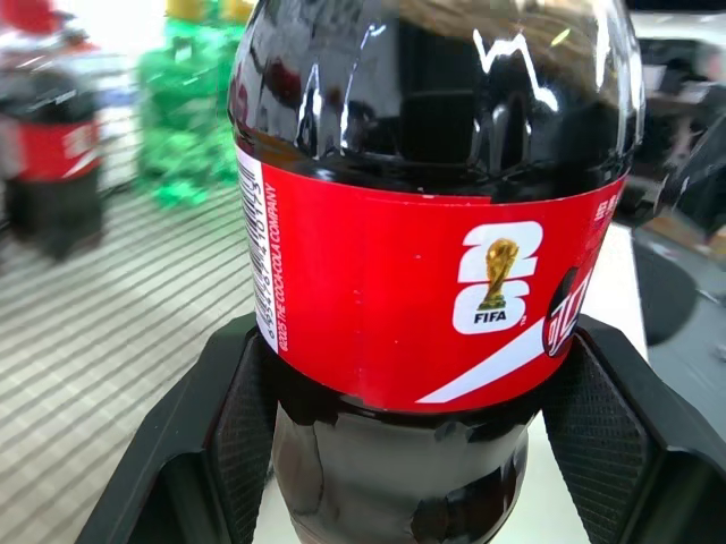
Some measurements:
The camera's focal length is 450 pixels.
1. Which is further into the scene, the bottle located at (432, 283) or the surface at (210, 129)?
surface at (210, 129)
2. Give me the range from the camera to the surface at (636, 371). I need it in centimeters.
6.7
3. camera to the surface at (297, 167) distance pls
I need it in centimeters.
5.3
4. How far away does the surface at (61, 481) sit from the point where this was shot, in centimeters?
20.1
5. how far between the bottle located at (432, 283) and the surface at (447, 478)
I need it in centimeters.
3.8
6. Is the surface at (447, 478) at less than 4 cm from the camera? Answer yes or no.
no
